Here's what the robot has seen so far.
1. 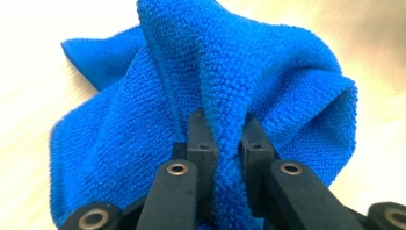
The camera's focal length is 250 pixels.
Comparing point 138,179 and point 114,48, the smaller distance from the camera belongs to point 138,179.
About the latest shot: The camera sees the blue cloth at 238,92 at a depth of 8.6 cm.
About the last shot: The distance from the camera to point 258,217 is 7.9 cm.
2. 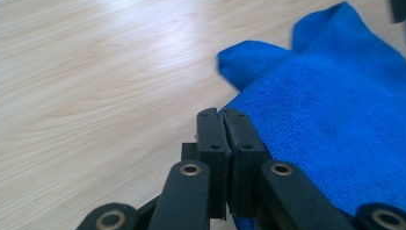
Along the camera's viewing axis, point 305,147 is 14.3 cm out.
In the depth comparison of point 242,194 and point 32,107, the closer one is point 242,194.
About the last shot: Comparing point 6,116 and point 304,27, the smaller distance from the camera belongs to point 6,116.
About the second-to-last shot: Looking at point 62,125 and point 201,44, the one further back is point 62,125.
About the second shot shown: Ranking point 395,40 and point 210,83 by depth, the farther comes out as point 395,40.
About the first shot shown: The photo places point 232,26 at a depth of 9.5 cm.
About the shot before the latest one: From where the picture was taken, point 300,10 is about 23.3 cm away.
